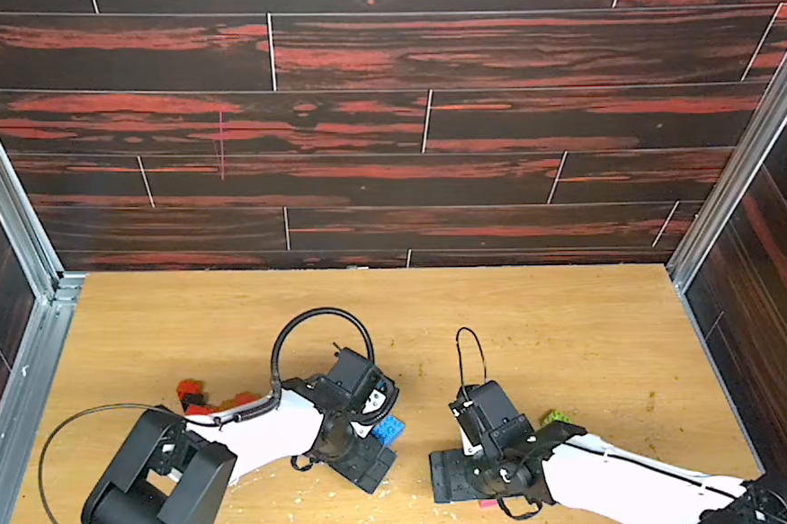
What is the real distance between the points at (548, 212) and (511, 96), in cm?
25.2
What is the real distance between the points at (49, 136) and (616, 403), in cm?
98.7
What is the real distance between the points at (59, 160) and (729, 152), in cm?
107.0
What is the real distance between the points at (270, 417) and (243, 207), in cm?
57.7
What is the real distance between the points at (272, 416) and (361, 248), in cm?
62.1
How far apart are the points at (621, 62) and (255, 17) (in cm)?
51.0
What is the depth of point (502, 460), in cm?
69.9
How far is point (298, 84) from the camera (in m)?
0.945
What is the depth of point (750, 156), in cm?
102.3
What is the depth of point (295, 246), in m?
1.216
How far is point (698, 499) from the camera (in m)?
0.510
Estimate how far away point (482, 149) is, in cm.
103.5
